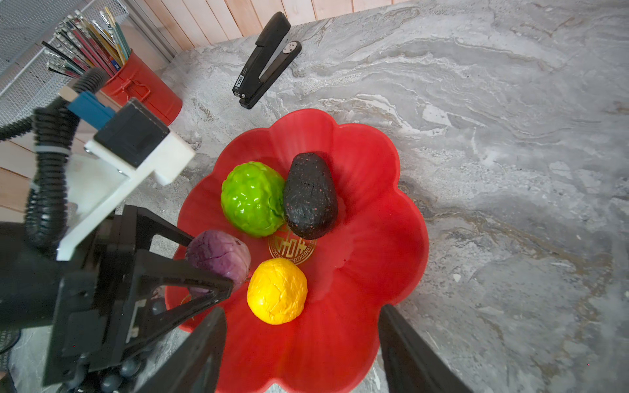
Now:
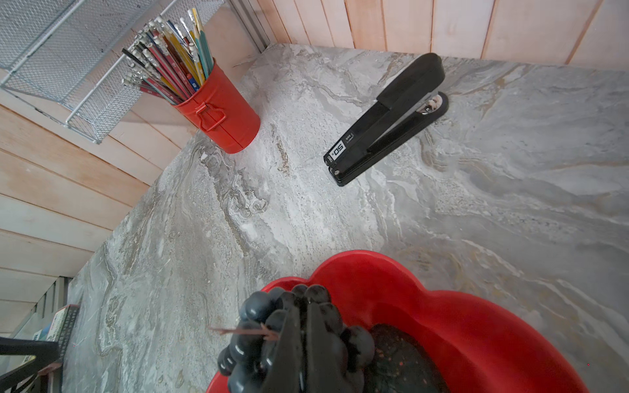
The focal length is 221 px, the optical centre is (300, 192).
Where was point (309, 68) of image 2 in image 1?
[213, 57]
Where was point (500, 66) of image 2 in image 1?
[322, 22]
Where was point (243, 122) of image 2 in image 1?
[167, 99]
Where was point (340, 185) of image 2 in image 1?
[249, 108]
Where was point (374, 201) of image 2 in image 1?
[271, 106]
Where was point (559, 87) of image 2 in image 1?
[347, 23]
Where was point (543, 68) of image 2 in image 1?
[340, 17]
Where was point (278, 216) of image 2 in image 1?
[211, 145]
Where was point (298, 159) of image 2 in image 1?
[218, 109]
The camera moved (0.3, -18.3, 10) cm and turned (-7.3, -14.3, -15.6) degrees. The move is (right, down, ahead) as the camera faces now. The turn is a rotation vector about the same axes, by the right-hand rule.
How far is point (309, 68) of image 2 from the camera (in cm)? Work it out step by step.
Same point in image 1: (213, 57)
Lens distortion: small, but non-square pixels can throw off triangulation
Depth: about 41.3 cm
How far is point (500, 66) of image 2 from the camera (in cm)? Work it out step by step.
Same point in image 1: (322, 22)
Lens distortion: small, but non-square pixels can throw off triangulation
Depth: about 24.1 cm
